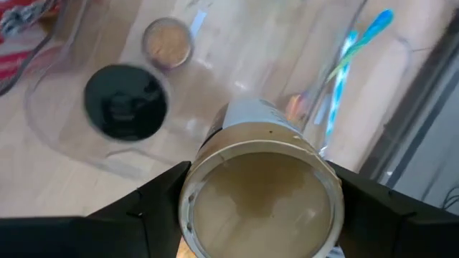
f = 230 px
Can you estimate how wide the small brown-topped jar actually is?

0.038 m

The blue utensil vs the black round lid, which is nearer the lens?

The closer one is the black round lid.

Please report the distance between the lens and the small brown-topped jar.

0.173 m from the camera.

